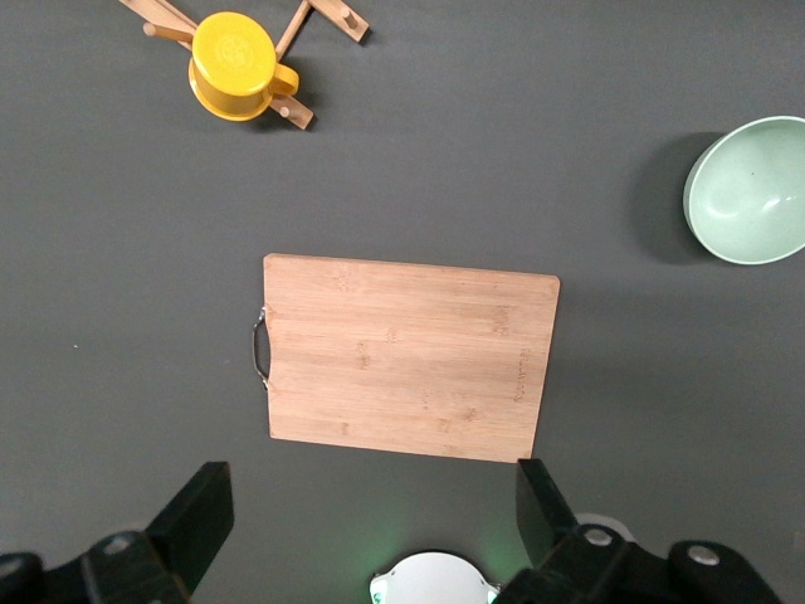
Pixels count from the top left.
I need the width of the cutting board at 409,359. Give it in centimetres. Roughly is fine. It's about 33 centimetres across.
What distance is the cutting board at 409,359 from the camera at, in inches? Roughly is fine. The depth is 23 inches.
